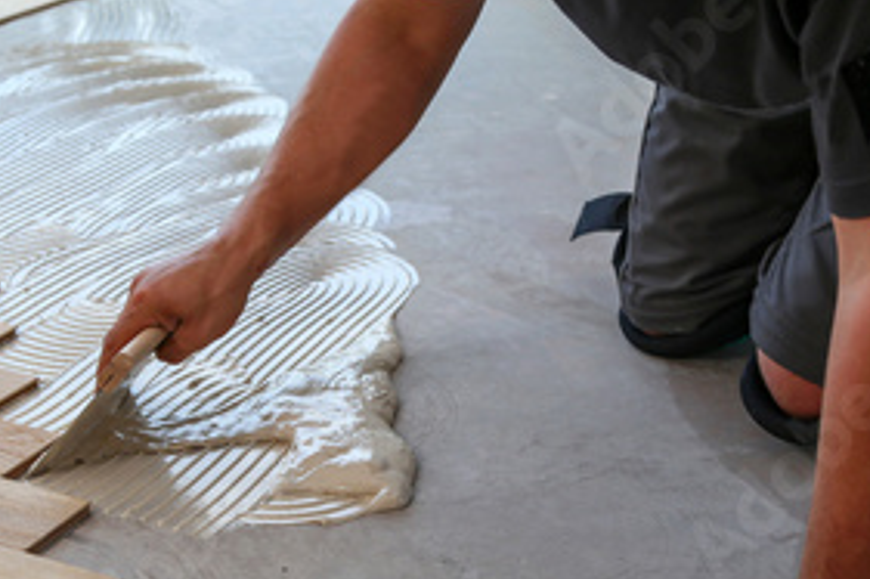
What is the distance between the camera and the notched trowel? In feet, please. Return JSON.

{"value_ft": 6.8}

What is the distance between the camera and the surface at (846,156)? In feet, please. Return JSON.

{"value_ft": 5.3}

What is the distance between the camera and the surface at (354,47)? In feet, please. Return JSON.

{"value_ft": 6.7}

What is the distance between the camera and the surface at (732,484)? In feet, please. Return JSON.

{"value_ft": 6.9}

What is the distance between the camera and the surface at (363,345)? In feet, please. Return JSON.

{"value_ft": 7.8}

